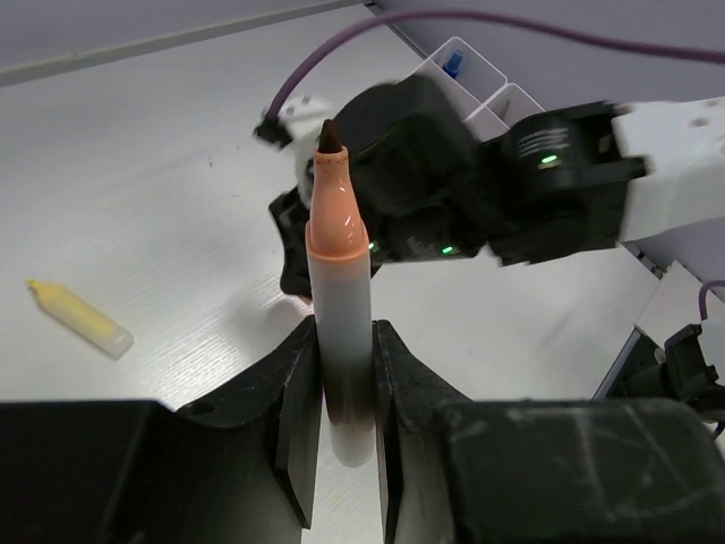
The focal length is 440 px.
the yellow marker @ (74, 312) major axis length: 4.1 in.
